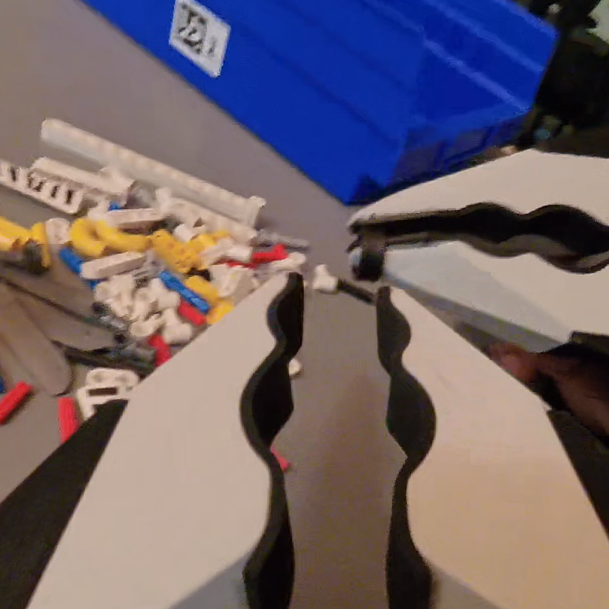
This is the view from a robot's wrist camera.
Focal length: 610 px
**Question:** I'd like to know the distance between the point at (276, 246) and the point at (25, 549).
Options: 12.3 centimeters | 6.7 centimeters | 41.9 centimeters | 22.7 centimeters
**Answer:** 22.7 centimeters

**Question:** I'd like to know the distance between the point at (258, 55) and the point at (88, 278).
Options: 18.3 centimeters | 10.5 centimeters
**Answer:** 18.3 centimeters

**Question:** I'd like to know the distance between the point at (159, 170) and the point at (425, 351).
Options: 36.6 centimeters | 22.3 centimeters | 60.0 centimeters | 98.3 centimeters
**Answer:** 22.3 centimeters

**Question:** Let me know whether the point at (25, 549) is farther from the camera than 4 centimeters.
Options: Yes | No
**Answer:** Yes

**Question:** Is it the case that the point at (58, 353) lies farther from the camera than the point at (159, 170)?
Options: No | Yes
**Answer:** No

**Question:** State how much farther from the camera the point at (258, 55) is than the point at (88, 278).
Options: 12.0 centimeters | 3.4 centimeters | 22.7 centimeters | 6.4 centimeters
**Answer:** 12.0 centimeters

**Question:** Camera-to-point at (425, 351) range?
Options: 16.5 centimeters | 10.6 centimeters
**Answer:** 10.6 centimeters

